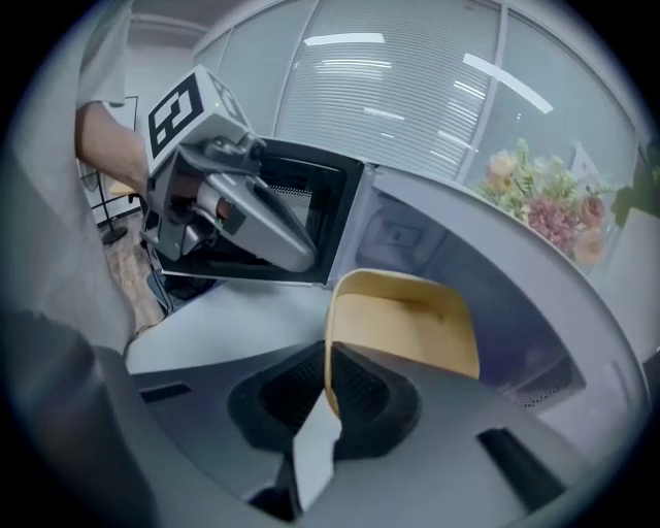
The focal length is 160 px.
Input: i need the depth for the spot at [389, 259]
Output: 34.4 cm
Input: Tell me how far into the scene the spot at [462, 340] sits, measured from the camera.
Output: 13.5 cm
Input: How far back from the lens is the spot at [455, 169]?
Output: 51.1 cm
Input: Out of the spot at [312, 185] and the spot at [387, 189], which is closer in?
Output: the spot at [387, 189]
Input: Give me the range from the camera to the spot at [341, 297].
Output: 15.2 cm
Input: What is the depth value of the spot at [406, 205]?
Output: 25.5 cm
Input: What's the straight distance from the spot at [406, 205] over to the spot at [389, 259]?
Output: 13.0 cm
